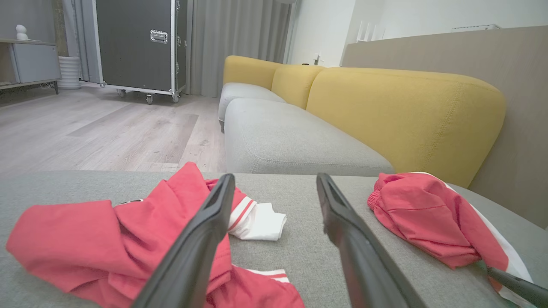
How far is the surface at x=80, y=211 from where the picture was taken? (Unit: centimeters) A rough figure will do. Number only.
19
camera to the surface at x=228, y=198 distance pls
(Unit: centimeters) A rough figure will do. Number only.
9
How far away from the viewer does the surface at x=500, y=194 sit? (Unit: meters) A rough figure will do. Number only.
0.72
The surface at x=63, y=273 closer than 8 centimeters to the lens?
no
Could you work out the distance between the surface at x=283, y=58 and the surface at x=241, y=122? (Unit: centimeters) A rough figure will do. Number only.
292
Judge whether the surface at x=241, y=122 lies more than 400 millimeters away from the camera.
yes
